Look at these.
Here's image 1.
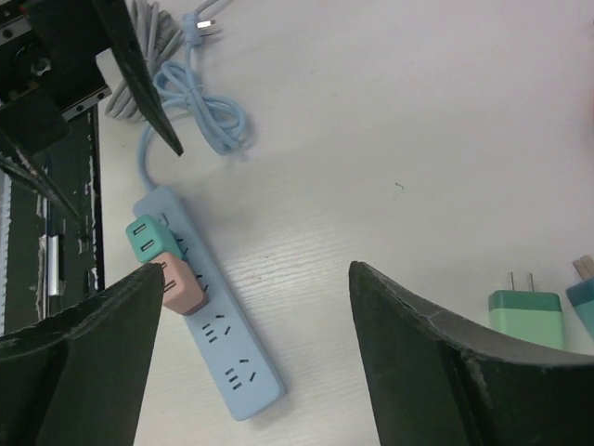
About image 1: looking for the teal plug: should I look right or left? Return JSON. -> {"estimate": "right"}
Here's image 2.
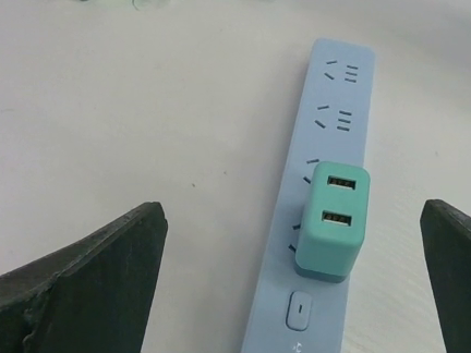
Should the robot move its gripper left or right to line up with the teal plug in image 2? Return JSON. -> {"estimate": "right"}
